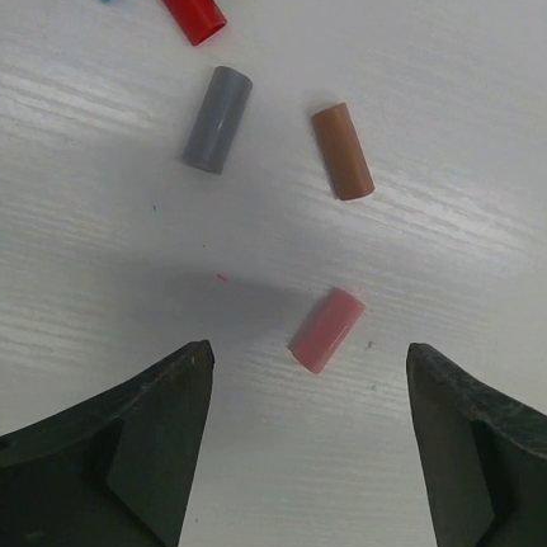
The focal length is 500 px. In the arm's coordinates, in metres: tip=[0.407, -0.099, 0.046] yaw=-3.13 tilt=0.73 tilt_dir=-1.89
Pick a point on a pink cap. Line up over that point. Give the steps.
Pink cap: at (317, 342)
Where the gripper would land: (287, 325)
Gap right in the image: about 0.011 m
Gap up in the image: about -0.006 m
Image right, in the arm's axes = (cos(yaw), sin(yaw)) = (cos(-3.13), sin(-3.13)) = (-1.000, -0.012)
Image up, in the arm's axes = (-sin(yaw), cos(yaw)) = (0.012, -1.000)
Move = gap right * image right + gap up * image up = 0.011 * (-1.000, -0.012) + (-0.006) * (0.012, -1.000) = (-0.011, 0.006) m
Goal = tip + move = (0.407, -0.099) + (-0.011, 0.006) = (0.396, -0.093) m
Distance to move = sqrt((-0.011)^2 + 0.006^2) = 0.013 m
Lined up before the move (within 0.02 m)? 0.013 < 0.02, so yes
